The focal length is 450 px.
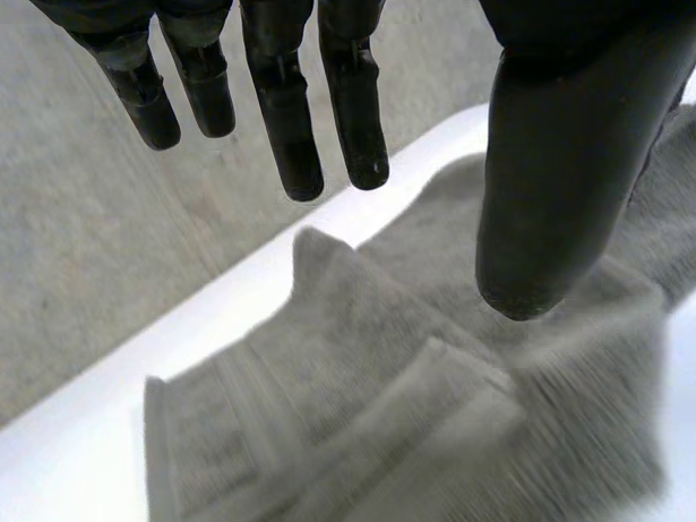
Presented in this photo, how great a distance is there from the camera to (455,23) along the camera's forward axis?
0.991m

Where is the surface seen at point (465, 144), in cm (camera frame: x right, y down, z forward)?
(20.5, -20.4, 77.4)

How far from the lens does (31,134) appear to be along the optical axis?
54.3 cm

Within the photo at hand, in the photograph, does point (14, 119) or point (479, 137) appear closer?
point (14, 119)

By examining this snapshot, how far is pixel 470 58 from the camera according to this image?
3.371ft

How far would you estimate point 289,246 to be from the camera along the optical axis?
0.682m

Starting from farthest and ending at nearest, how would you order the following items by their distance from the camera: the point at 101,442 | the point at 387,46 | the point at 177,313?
the point at 387,46
the point at 177,313
the point at 101,442

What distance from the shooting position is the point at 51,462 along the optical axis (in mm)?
434

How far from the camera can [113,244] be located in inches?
23.79

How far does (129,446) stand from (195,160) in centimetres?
41.4

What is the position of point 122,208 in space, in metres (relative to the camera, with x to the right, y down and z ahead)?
(-0.310, -0.072, 0.609)

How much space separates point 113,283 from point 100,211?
0.100 m

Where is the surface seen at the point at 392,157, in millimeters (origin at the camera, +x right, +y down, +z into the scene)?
(88, -205, 884)

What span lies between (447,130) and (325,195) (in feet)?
0.964

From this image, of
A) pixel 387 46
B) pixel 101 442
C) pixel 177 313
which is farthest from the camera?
pixel 387 46

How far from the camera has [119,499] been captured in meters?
0.351

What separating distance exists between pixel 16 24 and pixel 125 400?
464 millimetres

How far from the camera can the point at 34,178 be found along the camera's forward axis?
547 millimetres

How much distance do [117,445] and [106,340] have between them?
0.748 feet

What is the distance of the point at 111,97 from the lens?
59.4 centimetres

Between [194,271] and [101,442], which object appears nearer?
[101,442]

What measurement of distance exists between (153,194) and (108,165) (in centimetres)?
6.7
